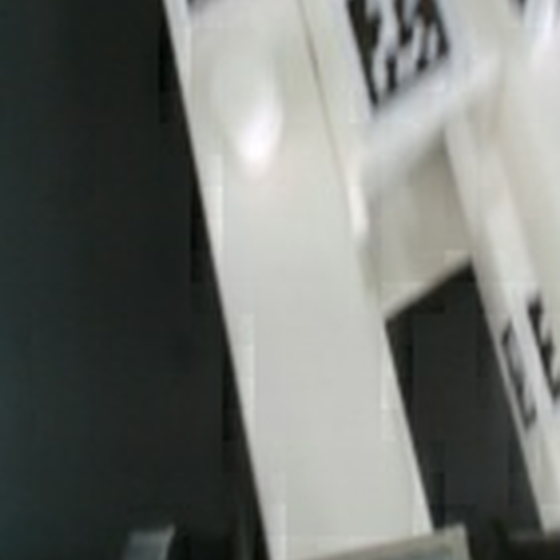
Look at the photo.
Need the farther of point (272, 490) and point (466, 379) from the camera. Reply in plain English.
Of point (272, 490) and point (466, 379), the one sitting further away is point (466, 379).

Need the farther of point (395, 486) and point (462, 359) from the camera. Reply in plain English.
Of point (395, 486) and point (462, 359), the one sitting further away is point (462, 359).

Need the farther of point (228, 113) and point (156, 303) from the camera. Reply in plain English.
Of point (228, 113) and point (156, 303), the one sitting further away is point (156, 303).

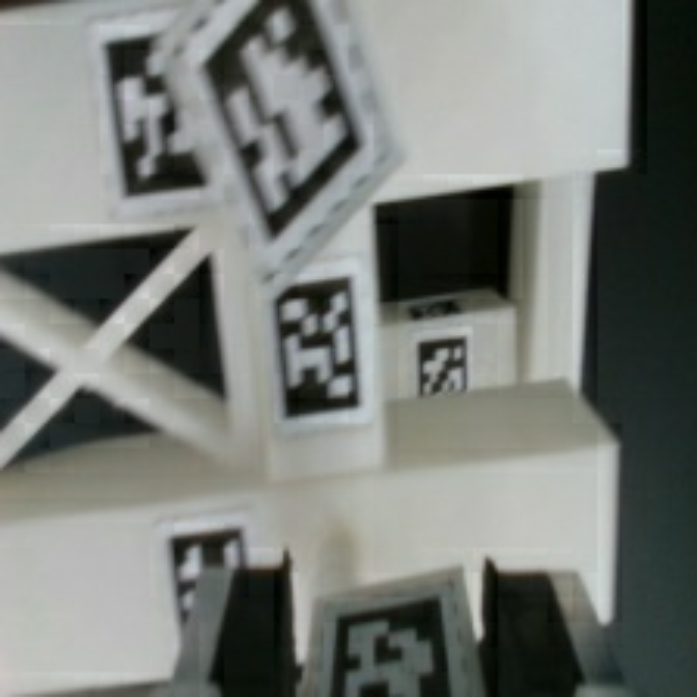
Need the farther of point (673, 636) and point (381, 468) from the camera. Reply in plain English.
Of point (673, 636) and point (381, 468), the one sitting further away is point (673, 636).

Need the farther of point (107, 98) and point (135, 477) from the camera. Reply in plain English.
Of point (107, 98) and point (135, 477), the one sitting further away is point (135, 477).

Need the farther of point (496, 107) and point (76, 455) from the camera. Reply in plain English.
Of point (496, 107) and point (76, 455), the one sitting further away is point (76, 455).

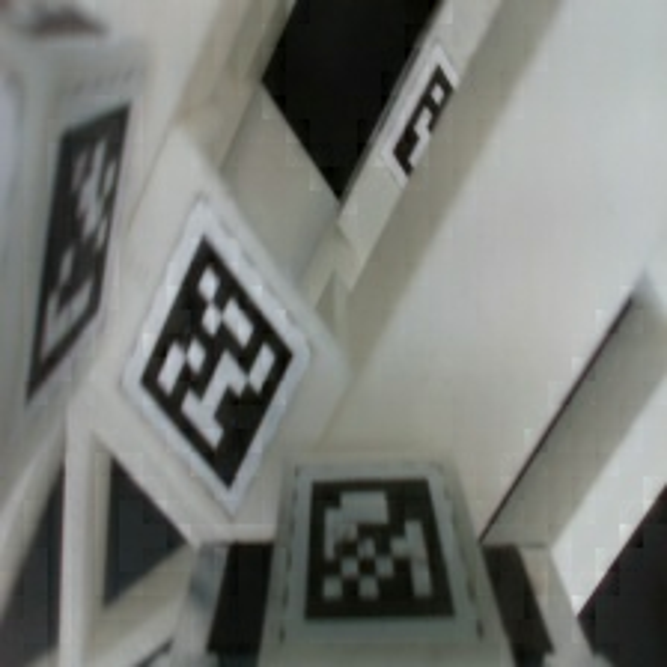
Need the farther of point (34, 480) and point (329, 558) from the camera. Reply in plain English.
Of point (34, 480) and point (329, 558), the one sitting further away is point (34, 480).

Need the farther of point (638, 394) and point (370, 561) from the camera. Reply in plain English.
Of point (638, 394) and point (370, 561), the one sitting further away is point (638, 394).

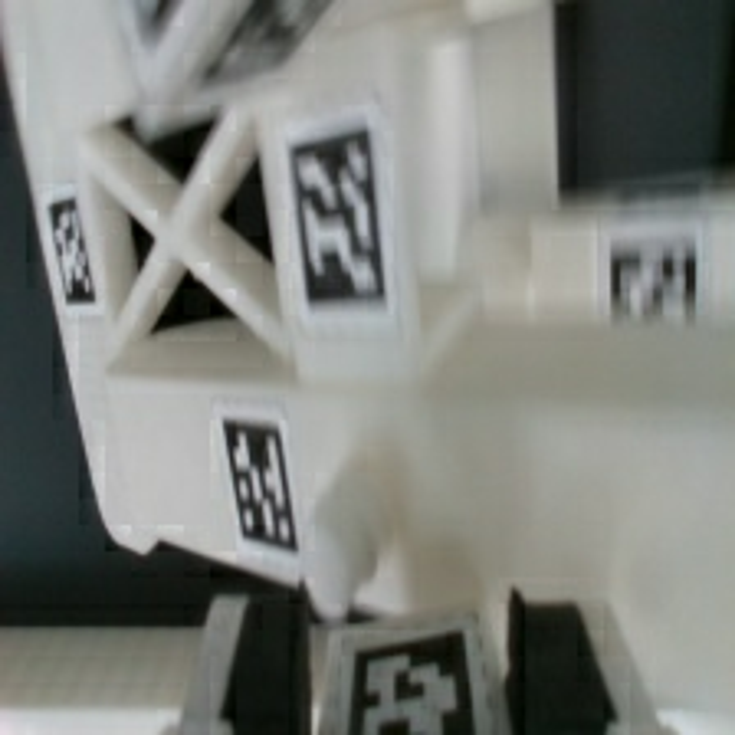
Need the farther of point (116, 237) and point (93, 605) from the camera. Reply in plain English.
Of point (116, 237) and point (93, 605), the one sitting further away is point (93, 605).

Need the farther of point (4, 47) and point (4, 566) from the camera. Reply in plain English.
Of point (4, 47) and point (4, 566), the one sitting further away is point (4, 566).

